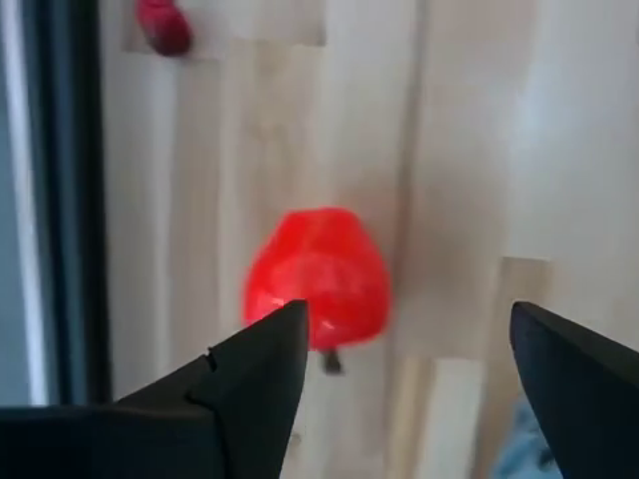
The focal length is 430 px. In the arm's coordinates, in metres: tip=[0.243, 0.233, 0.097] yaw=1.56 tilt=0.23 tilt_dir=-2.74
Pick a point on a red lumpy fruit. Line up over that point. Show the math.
Red lumpy fruit: pixel (318, 278)
Where the gripper would land: (414, 258)
Offset right in the picture ≈ -0.034 m
Offset up in the picture ≈ 0.000 m
Picture right, in the arm's axes = (cos(yaw), sin(yaw)) = (cos(1.56), sin(1.56)) = (0.011, 1.000)
Picture up, in the arm's axes = (-sin(yaw), cos(yaw)) = (-1.000, 0.011)
Move = offset right × picture right + offset up × picture up = -0.034 × (0.011, 1.000) + 0.000 × (-1.000, 0.011) = (0.000, -0.034) m
Goal = tip + move = (0.243, 0.233) + (0.000, -0.034) = (0.243, 0.199) m
Distance to move = √(0.000² + (-0.034)²) = 0.034 m
Lined up to begin with (within 0.02 m)? 0.034 ≥ 0.02, so no
